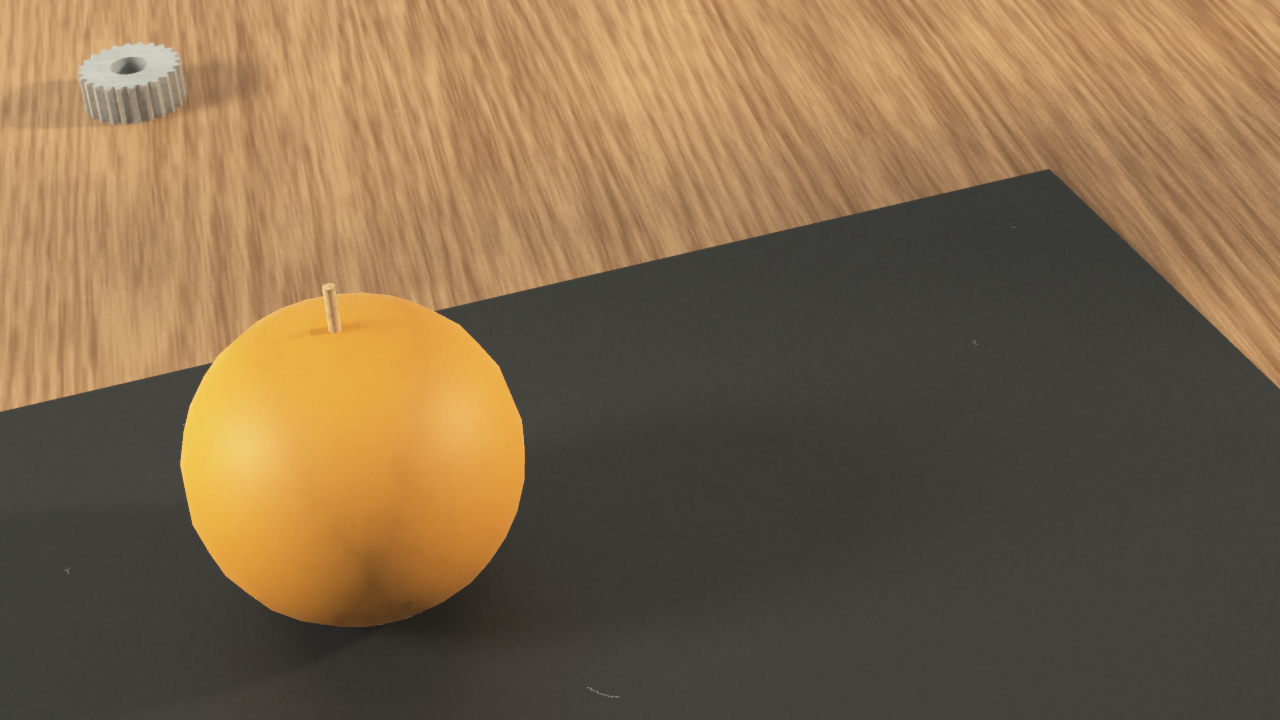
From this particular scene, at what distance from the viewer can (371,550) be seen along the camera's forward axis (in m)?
0.416

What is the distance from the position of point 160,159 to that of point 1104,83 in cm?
27.3

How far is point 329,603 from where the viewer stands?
1.392ft

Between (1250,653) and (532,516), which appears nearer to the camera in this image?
(1250,653)

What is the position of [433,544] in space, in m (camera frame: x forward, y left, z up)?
(0.421, 0.040, -0.036)

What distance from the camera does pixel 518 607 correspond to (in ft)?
1.491

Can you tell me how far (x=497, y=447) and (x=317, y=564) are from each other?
4.2cm

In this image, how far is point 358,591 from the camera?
1.383 feet

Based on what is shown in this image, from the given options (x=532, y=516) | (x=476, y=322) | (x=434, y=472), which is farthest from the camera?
(x=476, y=322)

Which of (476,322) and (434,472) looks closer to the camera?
(434,472)

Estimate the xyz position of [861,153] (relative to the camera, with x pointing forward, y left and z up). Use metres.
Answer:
(0.604, -0.062, 0.057)

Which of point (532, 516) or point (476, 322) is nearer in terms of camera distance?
point (532, 516)

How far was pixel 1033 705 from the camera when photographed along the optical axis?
1.391ft

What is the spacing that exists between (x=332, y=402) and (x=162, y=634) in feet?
0.244

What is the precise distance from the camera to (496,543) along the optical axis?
43.9 centimetres

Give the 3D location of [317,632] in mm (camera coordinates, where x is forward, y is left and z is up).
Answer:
(451, 67, -57)

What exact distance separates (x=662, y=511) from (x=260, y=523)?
0.099 meters

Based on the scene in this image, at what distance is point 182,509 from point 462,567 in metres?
0.088

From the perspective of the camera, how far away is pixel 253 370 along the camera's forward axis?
42.3 centimetres

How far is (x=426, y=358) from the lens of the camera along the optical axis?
0.425m

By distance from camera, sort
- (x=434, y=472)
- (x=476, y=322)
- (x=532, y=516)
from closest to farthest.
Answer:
(x=434, y=472) → (x=532, y=516) → (x=476, y=322)

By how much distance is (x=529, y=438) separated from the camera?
50.2 centimetres
